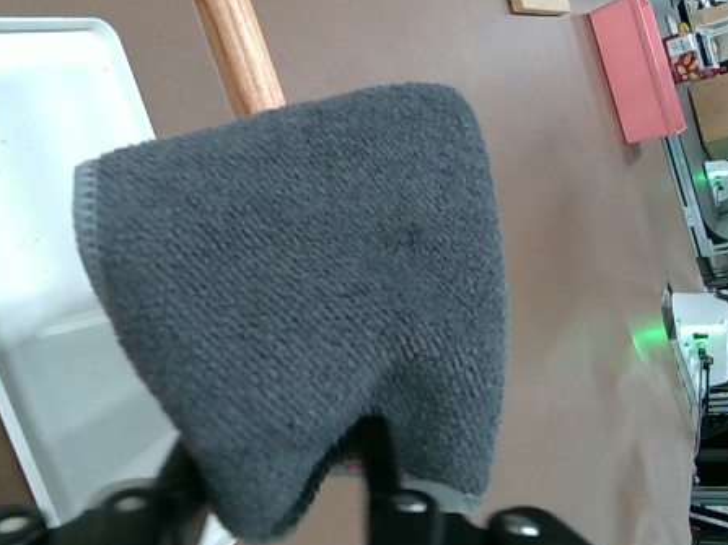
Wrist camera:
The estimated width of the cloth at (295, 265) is 8.0 cm.
